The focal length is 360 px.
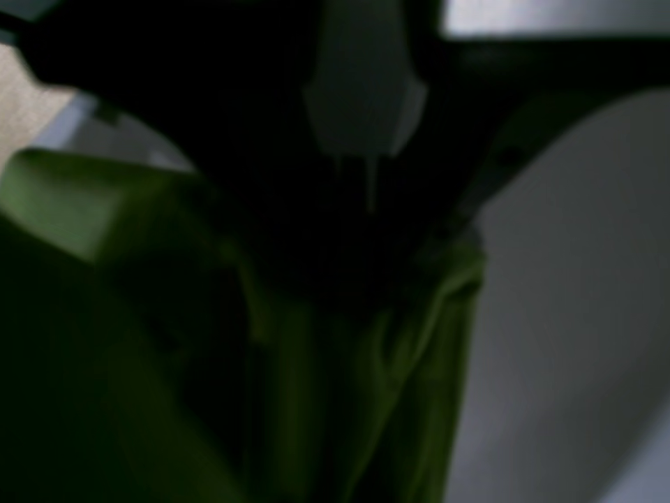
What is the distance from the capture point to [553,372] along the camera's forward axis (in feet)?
0.349

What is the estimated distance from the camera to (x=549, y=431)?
10.8 cm

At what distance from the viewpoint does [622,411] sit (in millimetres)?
103

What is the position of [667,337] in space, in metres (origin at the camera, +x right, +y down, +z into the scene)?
(0.092, 0.024, 0.098)

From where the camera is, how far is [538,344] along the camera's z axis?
106 millimetres

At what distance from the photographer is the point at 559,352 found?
0.105m

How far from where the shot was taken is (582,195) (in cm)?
10.1

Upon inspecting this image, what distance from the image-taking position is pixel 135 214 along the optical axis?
0.125 metres

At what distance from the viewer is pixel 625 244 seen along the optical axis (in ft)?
0.326

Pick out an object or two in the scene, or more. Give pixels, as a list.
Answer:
- T-shirt [397,363]

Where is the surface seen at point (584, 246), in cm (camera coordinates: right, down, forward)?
(7.2, -0.1, 10.2)

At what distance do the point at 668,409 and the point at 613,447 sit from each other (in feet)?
0.061

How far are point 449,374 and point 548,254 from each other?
4.7 centimetres

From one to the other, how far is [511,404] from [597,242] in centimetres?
5.4
